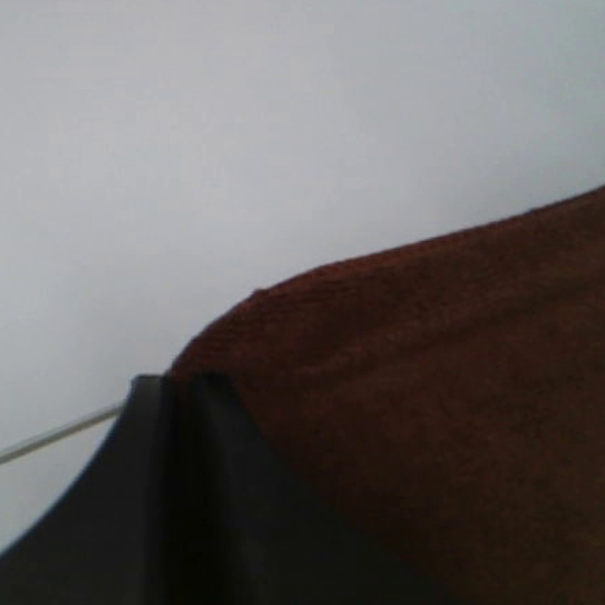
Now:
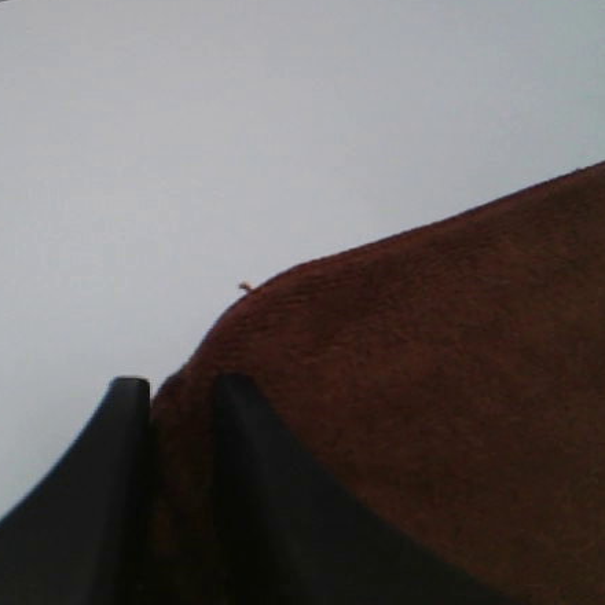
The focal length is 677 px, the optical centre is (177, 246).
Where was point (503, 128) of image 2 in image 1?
[478, 24]
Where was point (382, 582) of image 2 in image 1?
on the gripper
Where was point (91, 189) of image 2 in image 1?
[109, 70]
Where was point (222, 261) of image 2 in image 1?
[218, 142]
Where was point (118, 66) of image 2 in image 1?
out of view
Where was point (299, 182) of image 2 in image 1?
[290, 71]
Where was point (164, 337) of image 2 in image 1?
[168, 203]
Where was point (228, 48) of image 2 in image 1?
out of view
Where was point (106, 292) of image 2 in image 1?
[122, 164]
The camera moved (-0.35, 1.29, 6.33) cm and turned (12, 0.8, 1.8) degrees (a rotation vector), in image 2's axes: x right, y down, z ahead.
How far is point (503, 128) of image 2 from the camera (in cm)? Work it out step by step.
Same point in image 1: (478, 24)
Lens distortion: small
Without the rotation = (478, 24) rotated by (-12, -0.8, -1.8) degrees = (449, 165)
Disparity in x = 449 - 503 = -54 px
Pixels from centre = 449 - 177 = 272 px
Depth = (focal length * move right - pixels from centre * move ahead) / disparity = (677 * (-0.35) - 272 * 6.33) / (-54) = (-236.95 - 1721.76) / (-54) = -1958.71 / (-54) = 36.3 cm
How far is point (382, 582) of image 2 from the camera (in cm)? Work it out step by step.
Same point in image 1: it moves with the camera, so can't triangulate
Depth by eye ~ 6.2 cm
